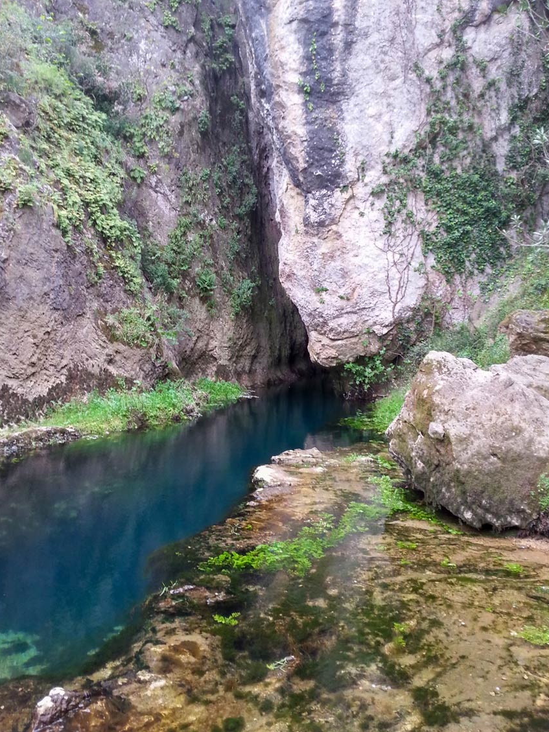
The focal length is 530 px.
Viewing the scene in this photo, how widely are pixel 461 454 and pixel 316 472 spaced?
306 centimetres

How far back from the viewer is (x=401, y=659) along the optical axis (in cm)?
363

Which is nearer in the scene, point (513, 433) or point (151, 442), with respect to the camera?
point (513, 433)

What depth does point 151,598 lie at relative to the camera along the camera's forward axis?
5.03 m

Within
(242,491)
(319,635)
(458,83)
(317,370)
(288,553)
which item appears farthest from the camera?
(317,370)

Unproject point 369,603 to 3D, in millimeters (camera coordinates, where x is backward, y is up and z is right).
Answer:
(-4437, -1981, 789)

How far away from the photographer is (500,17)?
13.4 meters

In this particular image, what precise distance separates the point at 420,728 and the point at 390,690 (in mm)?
369

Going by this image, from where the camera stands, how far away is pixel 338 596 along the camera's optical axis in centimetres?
461

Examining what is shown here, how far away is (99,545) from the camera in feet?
21.4

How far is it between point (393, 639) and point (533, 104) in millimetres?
13956

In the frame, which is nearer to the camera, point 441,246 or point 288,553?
point 288,553

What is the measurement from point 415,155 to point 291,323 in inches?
438

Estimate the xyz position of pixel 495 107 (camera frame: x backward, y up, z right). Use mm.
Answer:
(-13697, 6657, 5699)

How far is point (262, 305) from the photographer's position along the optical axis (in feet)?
72.4

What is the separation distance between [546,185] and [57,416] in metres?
13.2

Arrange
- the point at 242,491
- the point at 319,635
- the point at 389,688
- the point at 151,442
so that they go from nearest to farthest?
the point at 389,688 → the point at 319,635 → the point at 242,491 → the point at 151,442

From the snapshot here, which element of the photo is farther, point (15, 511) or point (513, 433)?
point (15, 511)

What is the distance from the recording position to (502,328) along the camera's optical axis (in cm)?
985

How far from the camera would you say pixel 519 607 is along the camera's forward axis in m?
4.16

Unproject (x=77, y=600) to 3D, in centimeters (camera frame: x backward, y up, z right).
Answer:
(-519, -231, -194)

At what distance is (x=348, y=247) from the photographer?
15192mm

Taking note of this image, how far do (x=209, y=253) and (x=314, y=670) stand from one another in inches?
668
